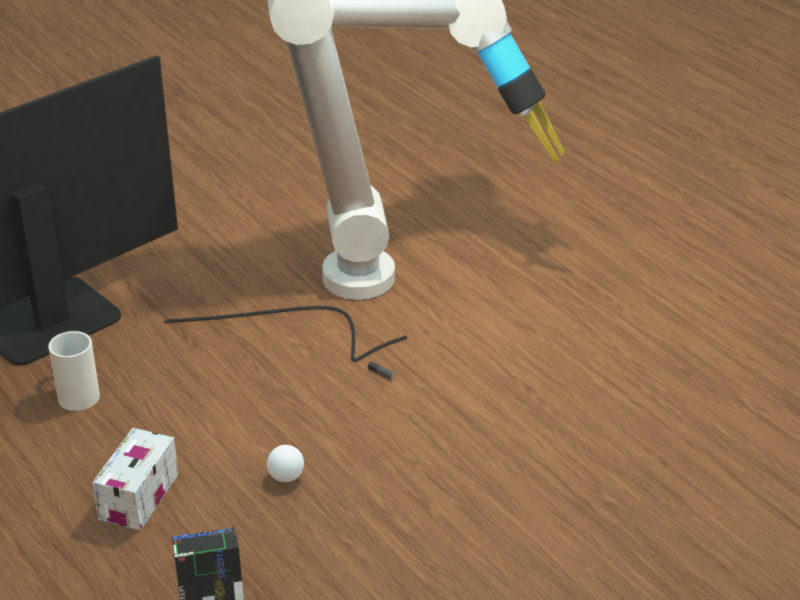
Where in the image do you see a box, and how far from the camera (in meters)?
[135,478], 2.187 meters

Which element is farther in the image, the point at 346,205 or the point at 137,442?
the point at 346,205

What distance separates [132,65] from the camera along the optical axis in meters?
2.504

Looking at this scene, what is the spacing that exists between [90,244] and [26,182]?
195 mm

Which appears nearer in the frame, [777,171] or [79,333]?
[79,333]

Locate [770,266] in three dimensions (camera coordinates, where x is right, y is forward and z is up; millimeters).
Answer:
(689, 2766, 62)

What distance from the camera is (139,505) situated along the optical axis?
7.174ft

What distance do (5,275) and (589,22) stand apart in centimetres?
169.5

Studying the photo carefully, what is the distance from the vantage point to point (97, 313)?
103.61 inches

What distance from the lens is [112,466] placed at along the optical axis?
7.245ft

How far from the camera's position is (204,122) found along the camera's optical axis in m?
3.211

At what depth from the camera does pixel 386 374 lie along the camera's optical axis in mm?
2491

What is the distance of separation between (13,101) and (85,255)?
2.695 feet

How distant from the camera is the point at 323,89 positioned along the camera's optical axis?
245.1cm

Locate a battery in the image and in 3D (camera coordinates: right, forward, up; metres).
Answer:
[381, 370], at (-0.031, 2.496, -0.118)

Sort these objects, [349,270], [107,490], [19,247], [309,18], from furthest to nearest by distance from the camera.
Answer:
[349,270] → [19,247] → [309,18] → [107,490]

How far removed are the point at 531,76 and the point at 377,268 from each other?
0.442m

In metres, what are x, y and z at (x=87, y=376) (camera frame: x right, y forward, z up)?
(-0.506, 2.405, -0.124)

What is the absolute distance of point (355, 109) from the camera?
3.257 m
